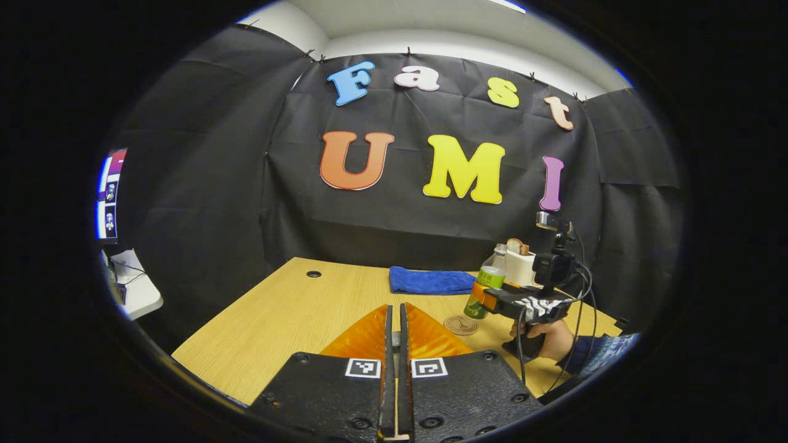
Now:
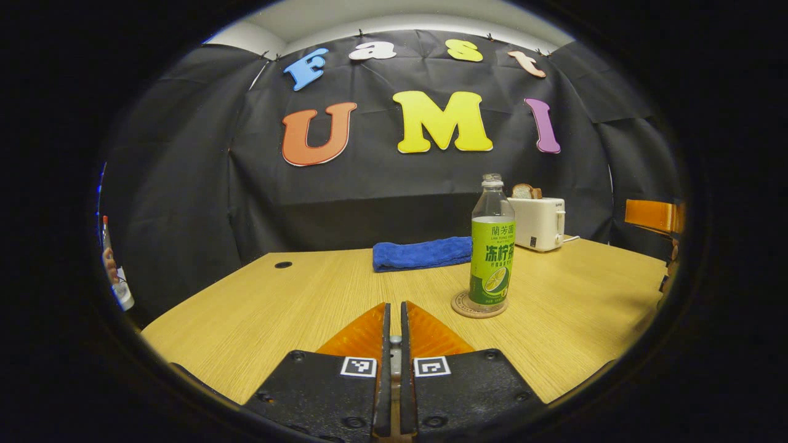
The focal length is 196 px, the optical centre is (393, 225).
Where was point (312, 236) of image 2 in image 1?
[336, 250]
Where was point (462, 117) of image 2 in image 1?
[483, 169]
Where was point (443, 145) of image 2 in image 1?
[461, 194]
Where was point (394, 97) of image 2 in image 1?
[429, 139]
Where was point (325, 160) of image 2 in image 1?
[359, 188]
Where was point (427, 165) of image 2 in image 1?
[444, 209]
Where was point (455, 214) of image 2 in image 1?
[457, 254]
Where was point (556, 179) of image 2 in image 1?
[547, 234]
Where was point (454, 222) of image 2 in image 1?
[454, 260]
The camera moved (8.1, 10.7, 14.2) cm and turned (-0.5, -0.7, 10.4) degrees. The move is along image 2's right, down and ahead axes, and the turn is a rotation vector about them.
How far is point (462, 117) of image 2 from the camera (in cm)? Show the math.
Match in image 1: (483, 169)
Lens distortion: too large to triangulate
Depth by eye ~ 57.2 cm
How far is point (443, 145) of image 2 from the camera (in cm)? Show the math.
Match in image 1: (461, 194)
Lens distortion: too large to triangulate
Depth by eye ~ 58.8 cm
